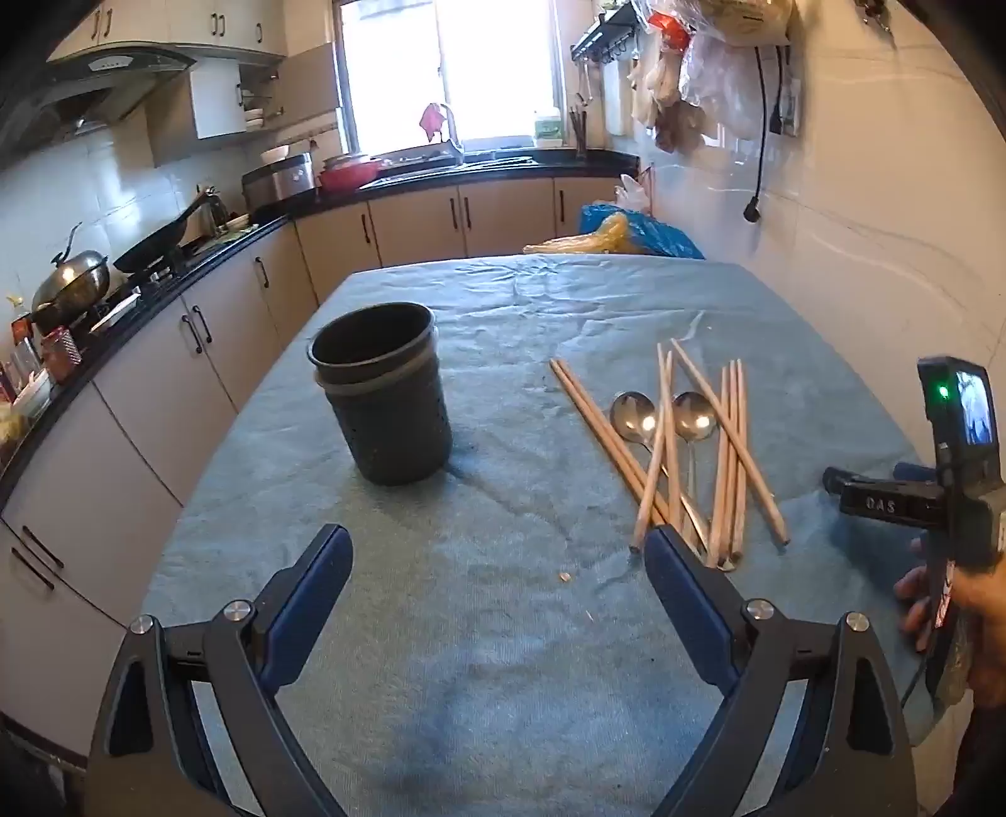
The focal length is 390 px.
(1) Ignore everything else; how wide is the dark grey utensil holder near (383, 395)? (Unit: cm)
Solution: about 7cm
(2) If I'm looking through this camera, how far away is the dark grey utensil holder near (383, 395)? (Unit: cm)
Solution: about 21cm
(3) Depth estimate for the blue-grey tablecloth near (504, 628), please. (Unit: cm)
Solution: about 18cm
